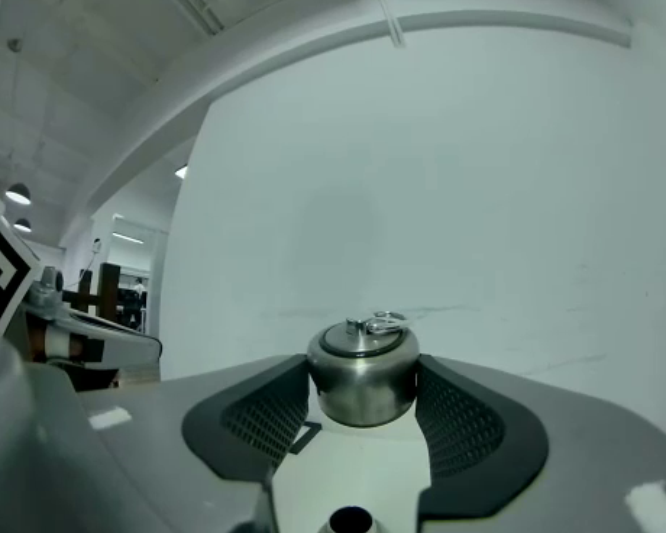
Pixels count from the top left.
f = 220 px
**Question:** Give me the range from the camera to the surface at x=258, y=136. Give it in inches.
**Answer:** 29.1 in

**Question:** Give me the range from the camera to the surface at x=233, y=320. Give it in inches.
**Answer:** 24.5 in

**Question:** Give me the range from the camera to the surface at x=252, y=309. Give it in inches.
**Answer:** 23.6 in

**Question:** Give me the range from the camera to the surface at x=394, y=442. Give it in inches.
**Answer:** 15.1 in

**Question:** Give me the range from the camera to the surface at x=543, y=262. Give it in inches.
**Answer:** 13.1 in

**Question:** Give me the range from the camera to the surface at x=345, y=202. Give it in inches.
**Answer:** 21.3 in

